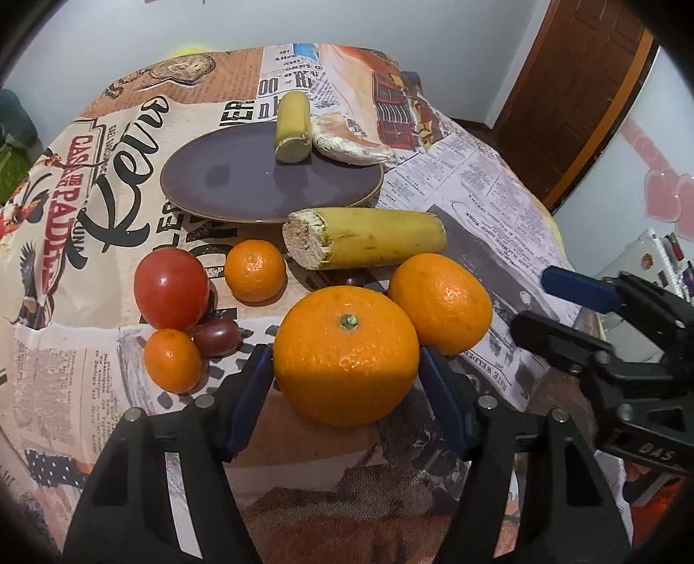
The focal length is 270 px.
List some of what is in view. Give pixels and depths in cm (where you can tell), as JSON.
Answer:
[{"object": "dark grape", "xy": [216, 336], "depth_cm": 12.7}, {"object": "red tomato", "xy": [171, 288], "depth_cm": 11.5}, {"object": "wooden door", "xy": [572, 87]}, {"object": "purple plate", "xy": [243, 182], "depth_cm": 20.0}]

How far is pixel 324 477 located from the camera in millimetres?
104

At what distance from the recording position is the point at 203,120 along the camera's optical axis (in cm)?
26.3

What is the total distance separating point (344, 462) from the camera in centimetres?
11.1

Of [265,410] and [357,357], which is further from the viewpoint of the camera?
[265,410]

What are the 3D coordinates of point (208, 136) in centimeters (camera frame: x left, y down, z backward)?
(14.3, -14.7, -21.8)

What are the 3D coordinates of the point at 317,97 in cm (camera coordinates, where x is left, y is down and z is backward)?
(4.3, -25.9, -31.5)

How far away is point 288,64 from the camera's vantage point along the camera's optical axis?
0.35m

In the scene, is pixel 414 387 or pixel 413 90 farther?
pixel 413 90

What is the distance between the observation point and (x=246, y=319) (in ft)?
0.48

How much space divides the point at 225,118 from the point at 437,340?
346 millimetres

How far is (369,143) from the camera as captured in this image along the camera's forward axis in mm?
233

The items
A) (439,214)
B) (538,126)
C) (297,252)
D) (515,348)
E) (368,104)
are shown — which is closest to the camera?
(297,252)

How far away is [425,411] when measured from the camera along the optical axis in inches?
5.15

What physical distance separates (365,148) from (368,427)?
0.722ft

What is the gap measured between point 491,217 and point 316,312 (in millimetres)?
227

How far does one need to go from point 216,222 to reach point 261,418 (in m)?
0.14

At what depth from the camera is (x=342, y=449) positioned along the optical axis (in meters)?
0.12
